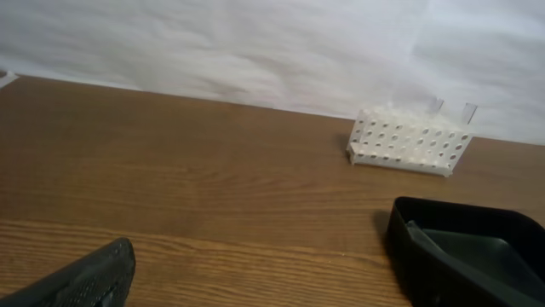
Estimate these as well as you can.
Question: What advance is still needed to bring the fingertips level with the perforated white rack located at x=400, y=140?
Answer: 14.5 inches

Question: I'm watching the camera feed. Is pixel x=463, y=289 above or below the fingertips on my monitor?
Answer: below

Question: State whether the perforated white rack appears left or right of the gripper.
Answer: right

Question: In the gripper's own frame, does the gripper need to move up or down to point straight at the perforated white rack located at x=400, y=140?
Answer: down

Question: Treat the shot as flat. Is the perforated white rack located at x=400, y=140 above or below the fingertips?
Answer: above

